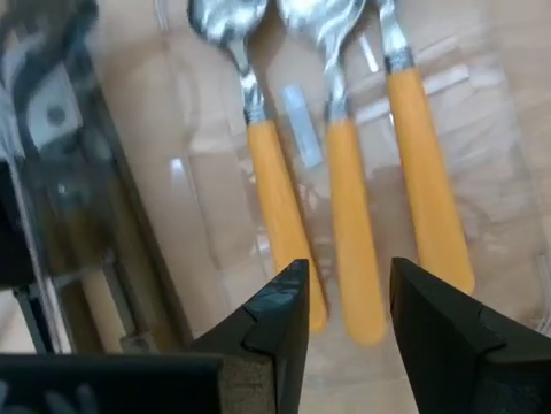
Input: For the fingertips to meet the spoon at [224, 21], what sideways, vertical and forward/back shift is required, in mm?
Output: 52 mm to the left, 80 mm up, 102 mm forward
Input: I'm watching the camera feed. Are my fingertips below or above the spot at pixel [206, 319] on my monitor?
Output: above
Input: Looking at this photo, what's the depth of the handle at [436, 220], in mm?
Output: 160 mm
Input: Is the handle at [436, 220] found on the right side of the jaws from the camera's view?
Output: yes
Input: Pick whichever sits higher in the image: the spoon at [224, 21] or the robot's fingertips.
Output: the spoon at [224, 21]
